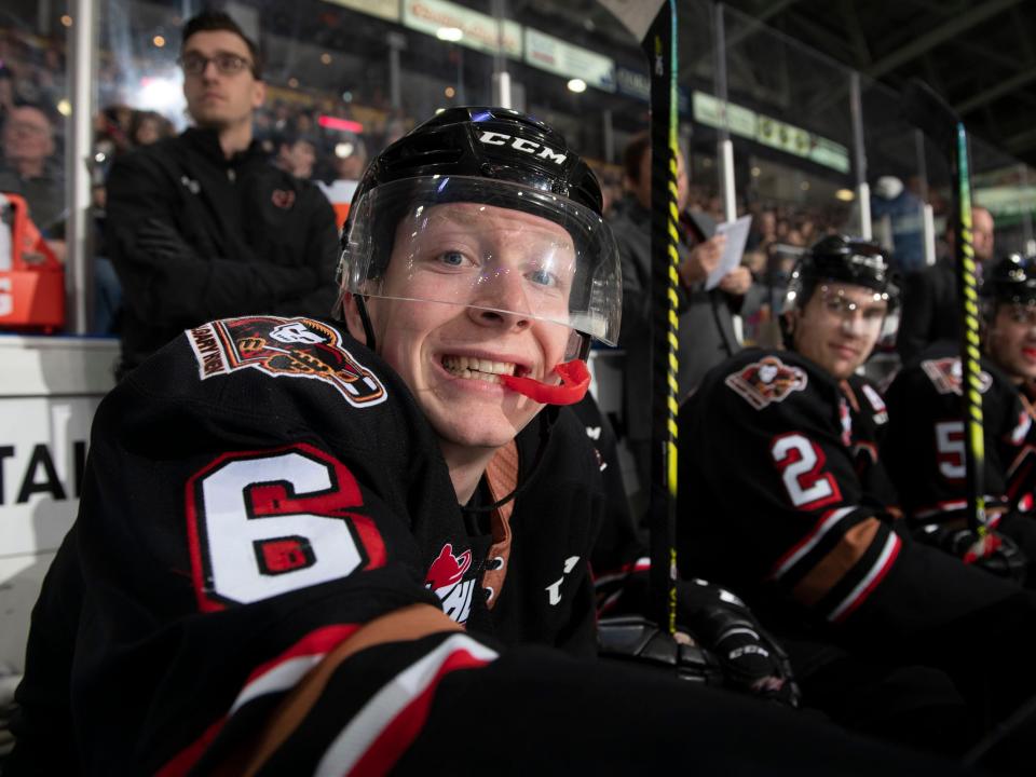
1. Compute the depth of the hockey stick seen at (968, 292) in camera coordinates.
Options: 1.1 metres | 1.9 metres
1.9 metres
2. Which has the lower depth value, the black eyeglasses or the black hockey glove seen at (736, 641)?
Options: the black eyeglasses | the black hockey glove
the black hockey glove
